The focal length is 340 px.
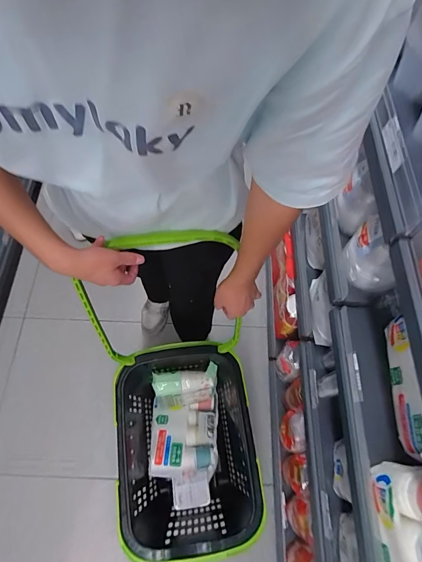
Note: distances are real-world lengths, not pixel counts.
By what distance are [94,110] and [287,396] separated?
1.125m

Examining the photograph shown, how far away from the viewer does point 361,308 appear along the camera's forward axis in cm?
78.2

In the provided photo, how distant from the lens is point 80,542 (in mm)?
1252

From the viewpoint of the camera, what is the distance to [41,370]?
4.848ft

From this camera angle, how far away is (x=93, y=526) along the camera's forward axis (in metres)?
1.292

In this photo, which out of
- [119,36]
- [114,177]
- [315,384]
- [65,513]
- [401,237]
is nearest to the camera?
[119,36]

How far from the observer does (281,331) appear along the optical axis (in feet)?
4.345

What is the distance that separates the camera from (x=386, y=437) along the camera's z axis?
0.675 meters

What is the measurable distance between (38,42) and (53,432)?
4.824 ft

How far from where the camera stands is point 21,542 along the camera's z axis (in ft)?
4.039

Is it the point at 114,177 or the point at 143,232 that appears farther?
the point at 143,232

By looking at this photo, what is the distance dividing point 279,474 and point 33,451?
3.114 ft

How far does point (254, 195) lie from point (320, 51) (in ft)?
0.899

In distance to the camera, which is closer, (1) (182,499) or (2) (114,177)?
(2) (114,177)

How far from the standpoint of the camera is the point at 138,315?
1512mm

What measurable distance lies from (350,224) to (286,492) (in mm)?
890

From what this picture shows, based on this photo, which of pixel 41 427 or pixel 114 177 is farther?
pixel 41 427

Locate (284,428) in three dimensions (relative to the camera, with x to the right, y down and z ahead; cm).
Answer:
(23.7, 47.7, 110.9)

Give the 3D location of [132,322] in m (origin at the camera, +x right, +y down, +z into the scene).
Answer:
(-0.346, 0.183, 1.504)

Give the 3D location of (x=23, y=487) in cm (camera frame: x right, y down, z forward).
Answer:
(-72.4, 79.9, 132.4)

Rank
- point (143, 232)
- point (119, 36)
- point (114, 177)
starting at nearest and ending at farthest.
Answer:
1. point (119, 36)
2. point (114, 177)
3. point (143, 232)

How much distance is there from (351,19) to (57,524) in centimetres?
164.3

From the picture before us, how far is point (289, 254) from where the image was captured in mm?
1255
